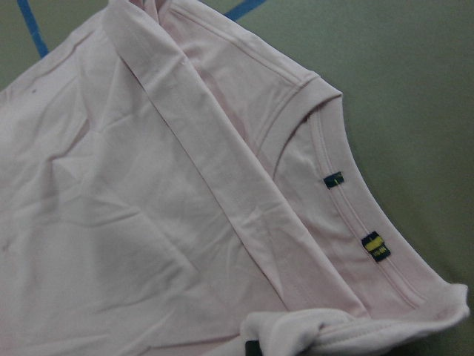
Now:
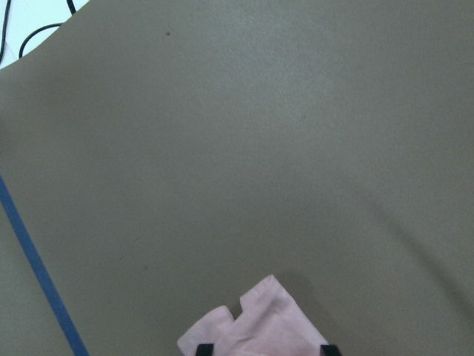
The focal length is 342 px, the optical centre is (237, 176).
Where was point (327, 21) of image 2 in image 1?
out of view
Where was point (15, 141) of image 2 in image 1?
out of view
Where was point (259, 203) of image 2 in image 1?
out of view
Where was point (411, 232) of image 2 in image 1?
out of view
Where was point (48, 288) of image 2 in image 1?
out of view
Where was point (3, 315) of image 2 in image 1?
out of view
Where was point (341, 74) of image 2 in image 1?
out of view
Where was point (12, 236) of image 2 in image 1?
out of view
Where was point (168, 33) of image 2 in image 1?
out of view
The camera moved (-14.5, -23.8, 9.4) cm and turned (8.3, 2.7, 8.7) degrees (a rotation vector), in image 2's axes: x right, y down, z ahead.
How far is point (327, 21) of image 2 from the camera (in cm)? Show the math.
In image 1: out of view, so can't triangulate
Depth ≈ 24.6 cm
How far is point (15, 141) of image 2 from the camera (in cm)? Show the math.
In image 1: out of view, so can't triangulate
Depth ≈ 28.9 cm
